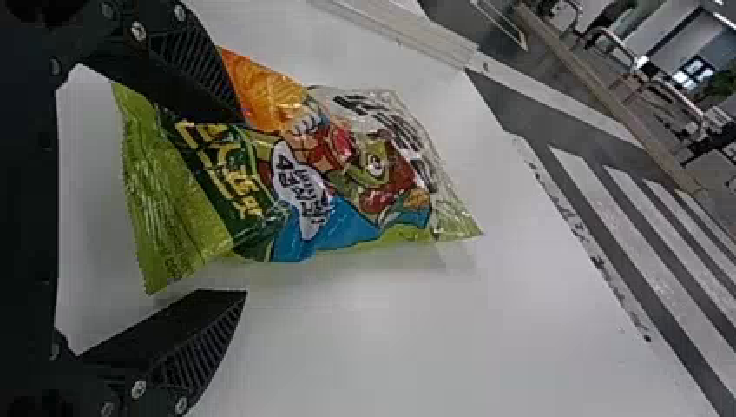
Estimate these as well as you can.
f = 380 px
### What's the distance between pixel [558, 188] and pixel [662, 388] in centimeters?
approx 252.9 centimetres

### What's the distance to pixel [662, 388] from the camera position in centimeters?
About 34.2 centimetres.

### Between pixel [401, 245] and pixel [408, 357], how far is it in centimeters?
Close to 8.4 centimetres.

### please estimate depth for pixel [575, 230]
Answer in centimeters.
Pixel [575, 230] sits about 236.6 centimetres away.

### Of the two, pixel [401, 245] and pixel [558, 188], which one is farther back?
Pixel [558, 188] is more distant.

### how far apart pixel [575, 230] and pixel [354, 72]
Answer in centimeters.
Estimated: 235.2 centimetres.

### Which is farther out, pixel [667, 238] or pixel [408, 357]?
Looks like pixel [667, 238].

